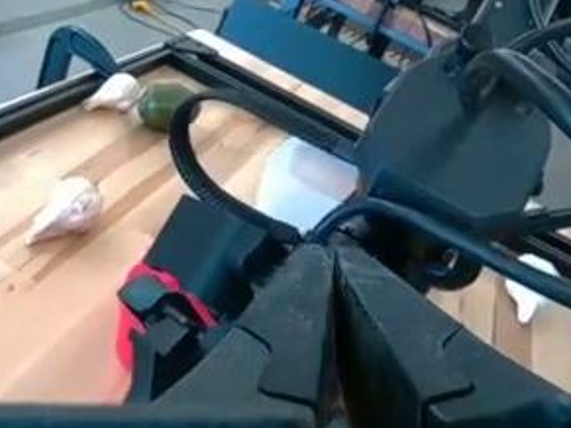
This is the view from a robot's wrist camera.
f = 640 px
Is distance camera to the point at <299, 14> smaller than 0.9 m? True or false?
false

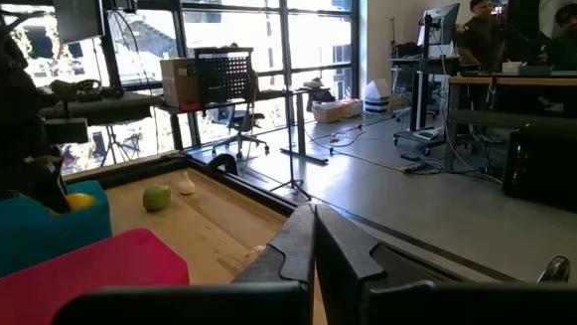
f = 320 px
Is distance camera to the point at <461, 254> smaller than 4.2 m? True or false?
true

